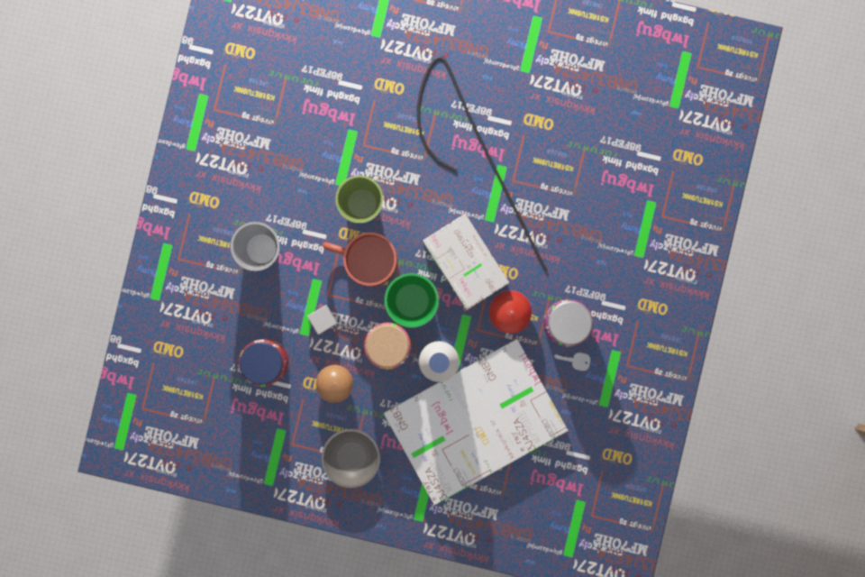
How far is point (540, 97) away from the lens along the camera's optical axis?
2.886 meters

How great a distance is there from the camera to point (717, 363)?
12.562 feet

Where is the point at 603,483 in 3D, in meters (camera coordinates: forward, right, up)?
(2.877, 0.261, -0.299)

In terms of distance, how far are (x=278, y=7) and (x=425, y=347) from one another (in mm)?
579

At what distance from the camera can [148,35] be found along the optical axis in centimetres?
383.9

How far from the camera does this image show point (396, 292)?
2.863 m

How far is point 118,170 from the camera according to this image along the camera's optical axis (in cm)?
383.5

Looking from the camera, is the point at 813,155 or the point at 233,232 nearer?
the point at 233,232

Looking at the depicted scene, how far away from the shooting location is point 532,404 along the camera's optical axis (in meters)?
2.851

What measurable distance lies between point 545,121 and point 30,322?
1409 millimetres

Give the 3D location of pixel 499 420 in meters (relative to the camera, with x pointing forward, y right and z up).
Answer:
(2.851, 0.102, -0.200)

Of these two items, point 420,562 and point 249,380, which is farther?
point 420,562

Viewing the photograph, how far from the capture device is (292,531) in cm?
382.4

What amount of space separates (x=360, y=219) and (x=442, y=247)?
0.425ft

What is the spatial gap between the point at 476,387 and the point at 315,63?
0.554 m

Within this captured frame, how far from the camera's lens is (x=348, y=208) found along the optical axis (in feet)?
9.415
